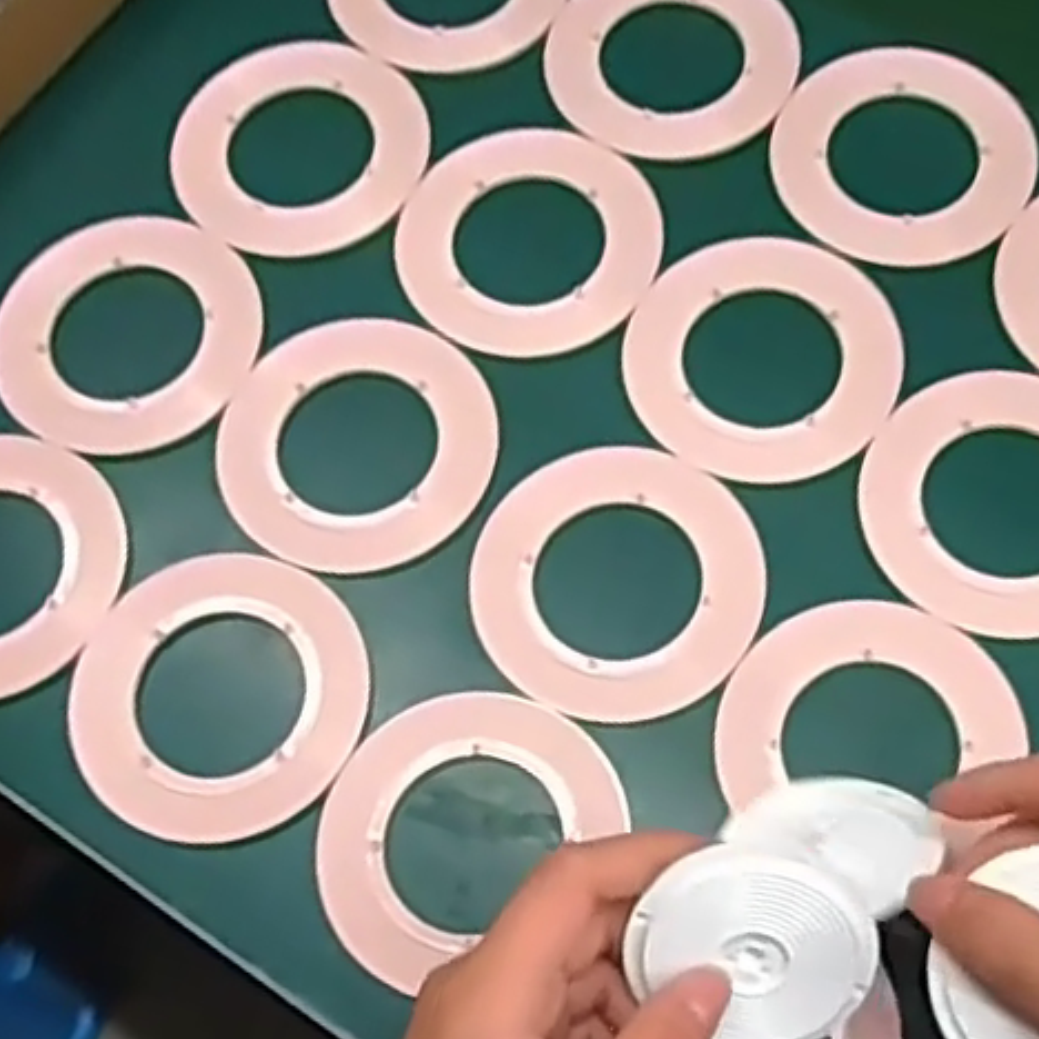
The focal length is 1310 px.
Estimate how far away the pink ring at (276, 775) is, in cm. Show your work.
Edge pixels: (68, 693), (370, 693)
Actual size ~ 10.5 cm
Size in the image = 370 - 68 = 302 px
Depth = focal length * actual size / size in the image = 1310 * 10.5 / 302 = 45.5 cm
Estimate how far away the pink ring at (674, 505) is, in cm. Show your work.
Edge pixels: (469, 586), (766, 586)
Actual size ~ 10.4 cm
Size in the image = 766 - 469 = 297 px
Depth = focal length * actual size / size in the image = 1310 * 10.4 / 297 = 45.9 cm
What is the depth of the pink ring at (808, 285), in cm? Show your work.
Edge pixels: (621, 360), (904, 360)
Actual size ~ 10.5 cm
Size in the image = 904 - 621 = 283 px
Depth = focal length * actual size / size in the image = 1310 * 10.5 / 283 = 48.6 cm
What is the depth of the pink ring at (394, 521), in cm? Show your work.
Edge pixels: (216, 445), (499, 445)
Actual size ~ 10.5 cm
Size in the image = 499 - 216 = 283 px
Depth = focal length * actual size / size in the image = 1310 * 10.5 / 283 = 48.6 cm
